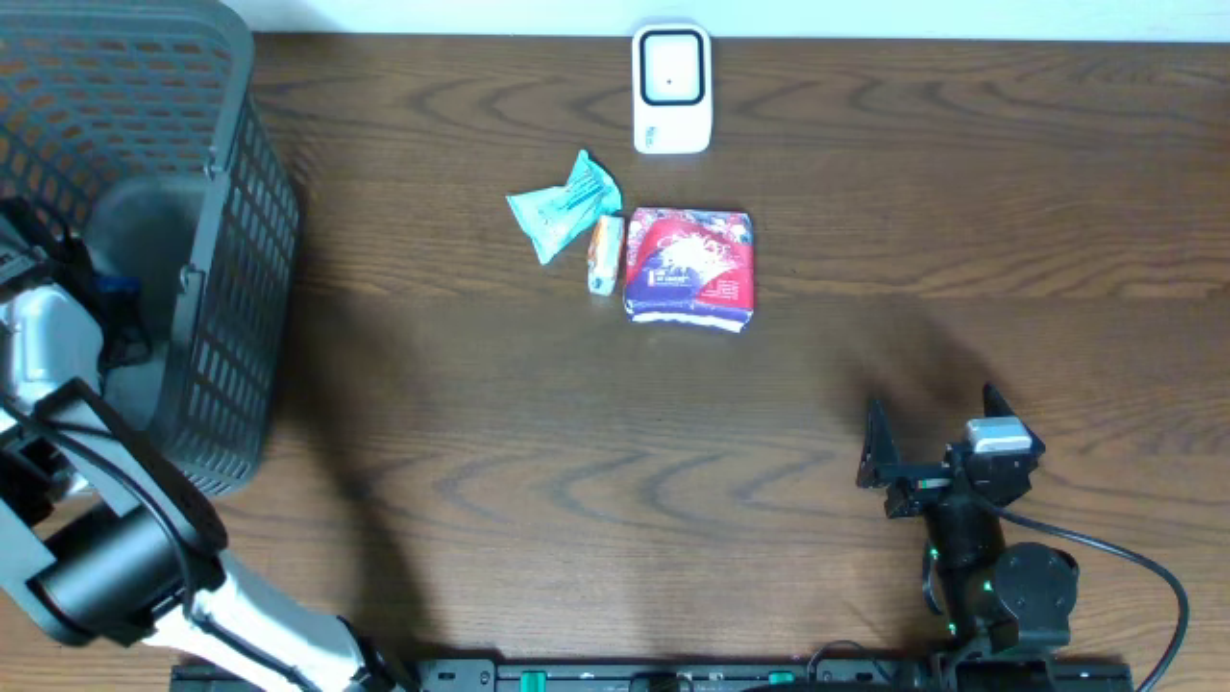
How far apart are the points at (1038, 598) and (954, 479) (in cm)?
12.3
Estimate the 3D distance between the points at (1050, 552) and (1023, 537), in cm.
1.9
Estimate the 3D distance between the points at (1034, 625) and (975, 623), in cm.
7.9
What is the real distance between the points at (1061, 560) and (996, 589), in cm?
5.1
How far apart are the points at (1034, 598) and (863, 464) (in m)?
0.191
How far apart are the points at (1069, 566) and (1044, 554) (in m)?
0.017
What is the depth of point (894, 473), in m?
0.700
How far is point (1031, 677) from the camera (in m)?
0.640
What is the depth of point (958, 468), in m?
0.697
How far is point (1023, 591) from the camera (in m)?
0.592
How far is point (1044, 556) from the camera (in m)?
0.602
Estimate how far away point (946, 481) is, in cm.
69.3
